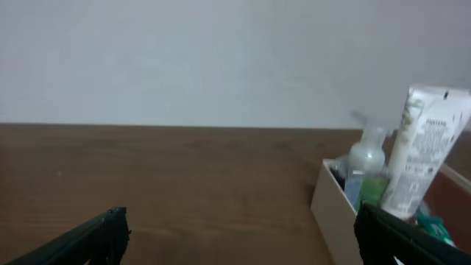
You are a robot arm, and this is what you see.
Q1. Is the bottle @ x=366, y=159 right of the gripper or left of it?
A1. right

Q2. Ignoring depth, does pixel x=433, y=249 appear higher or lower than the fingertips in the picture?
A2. lower

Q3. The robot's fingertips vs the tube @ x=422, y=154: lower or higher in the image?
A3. lower

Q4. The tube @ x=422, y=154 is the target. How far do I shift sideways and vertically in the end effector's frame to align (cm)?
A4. right: 23.5 cm / down: 8.4 cm

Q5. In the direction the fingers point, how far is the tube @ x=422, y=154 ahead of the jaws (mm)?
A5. roughly 187 mm

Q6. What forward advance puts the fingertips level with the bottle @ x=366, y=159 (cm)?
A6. roughly 18.6 cm

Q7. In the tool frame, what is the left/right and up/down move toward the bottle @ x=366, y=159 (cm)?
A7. right: 16.3 cm / down: 9.0 cm

